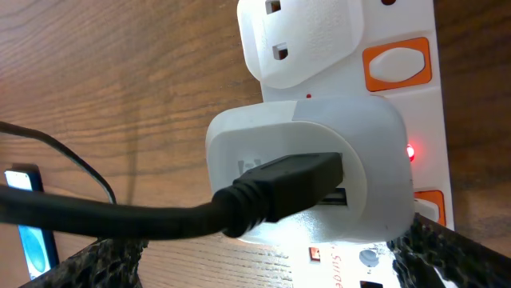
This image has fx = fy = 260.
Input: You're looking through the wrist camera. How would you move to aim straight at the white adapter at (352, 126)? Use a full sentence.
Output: Move 2.7 cm to the right and 4.6 cm up to align with the white adapter at (352, 126).
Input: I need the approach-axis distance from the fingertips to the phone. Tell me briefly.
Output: Roughly 17.6 cm.
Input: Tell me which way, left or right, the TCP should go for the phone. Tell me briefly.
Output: That's left.
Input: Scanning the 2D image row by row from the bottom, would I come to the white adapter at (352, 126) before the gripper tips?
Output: No.
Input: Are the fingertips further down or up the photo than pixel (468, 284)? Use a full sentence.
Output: In the photo, the fingertips appear further up.
